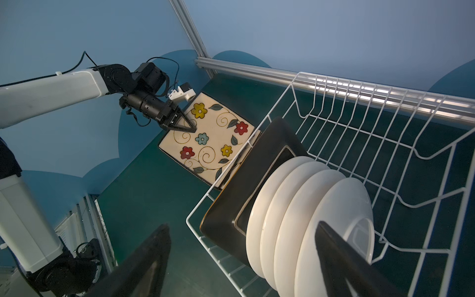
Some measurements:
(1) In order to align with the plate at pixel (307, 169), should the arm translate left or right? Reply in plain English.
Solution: right
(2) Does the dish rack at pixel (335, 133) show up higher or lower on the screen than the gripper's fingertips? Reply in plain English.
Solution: In the camera image, the dish rack at pixel (335, 133) appears higher than the gripper's fingertips.
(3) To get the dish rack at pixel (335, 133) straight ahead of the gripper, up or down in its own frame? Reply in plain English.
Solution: Move the gripper down.
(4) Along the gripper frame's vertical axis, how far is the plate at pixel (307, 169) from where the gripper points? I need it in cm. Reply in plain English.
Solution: Shift 6.1 cm down.
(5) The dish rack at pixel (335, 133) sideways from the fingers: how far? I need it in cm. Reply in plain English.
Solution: That's 25.3 cm to the right.
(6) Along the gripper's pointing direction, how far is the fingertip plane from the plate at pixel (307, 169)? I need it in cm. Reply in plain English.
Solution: Looks like 14.1 cm.
